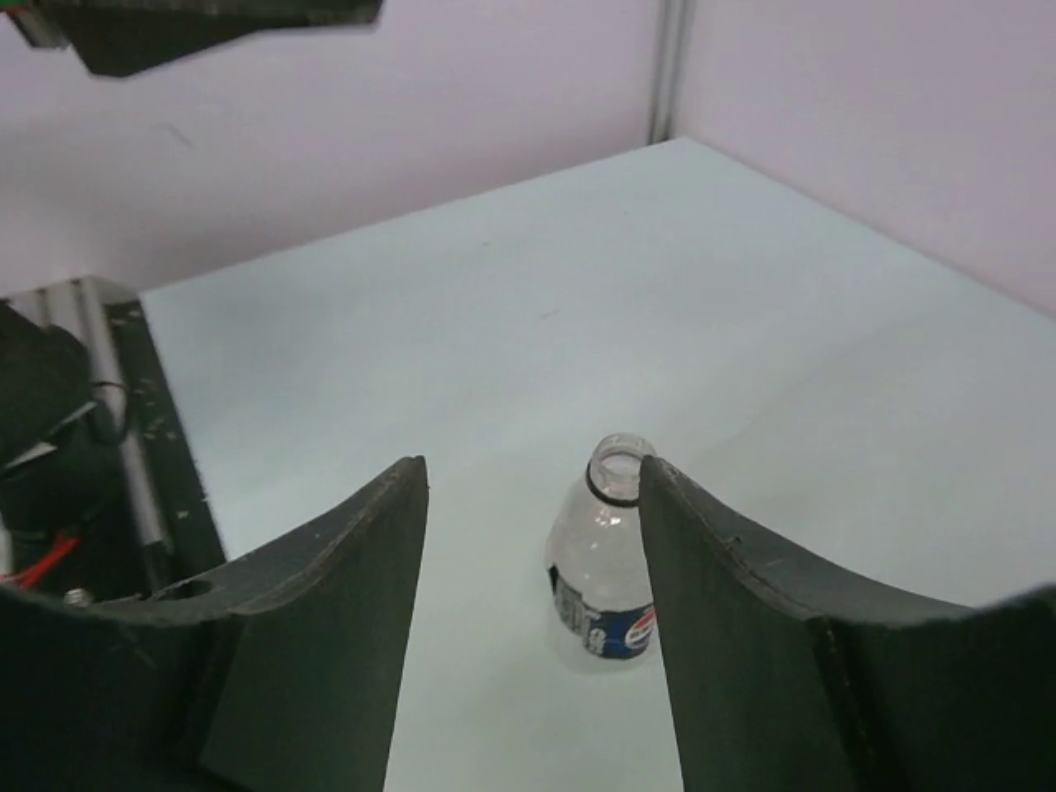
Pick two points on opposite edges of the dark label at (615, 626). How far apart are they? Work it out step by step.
Real span ≈ 4.8 cm
Edge pixels: (555, 604), (649, 639)
Span in the image = sqrt((649 - 555)^2 + (639 - 604)^2) = 100 px
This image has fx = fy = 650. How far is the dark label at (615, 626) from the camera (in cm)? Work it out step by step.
Distance from the camera = focal length * real span / span in the image = 650 * 4.8 / 100 = 31.2 cm
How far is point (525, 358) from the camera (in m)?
0.544
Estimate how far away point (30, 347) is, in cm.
34.3
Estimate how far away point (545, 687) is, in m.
0.345
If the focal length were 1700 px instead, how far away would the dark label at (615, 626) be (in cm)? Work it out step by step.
Distance from the camera = focal length * real span / span in the image = 1700 * 4.8 / 100 = 81.6 cm
